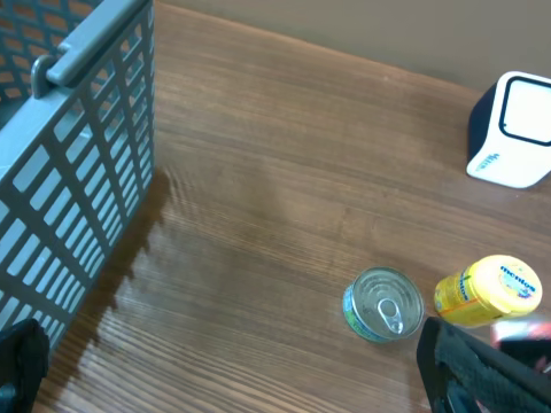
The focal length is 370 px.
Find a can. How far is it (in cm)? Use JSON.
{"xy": [382, 298], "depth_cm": 38.5}
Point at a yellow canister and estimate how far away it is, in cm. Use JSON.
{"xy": [489, 293], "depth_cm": 33.6}
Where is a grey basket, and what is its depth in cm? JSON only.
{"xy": [9, 145], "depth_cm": 15.9}
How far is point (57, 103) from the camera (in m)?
0.170
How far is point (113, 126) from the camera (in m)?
0.270
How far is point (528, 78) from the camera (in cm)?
46.5
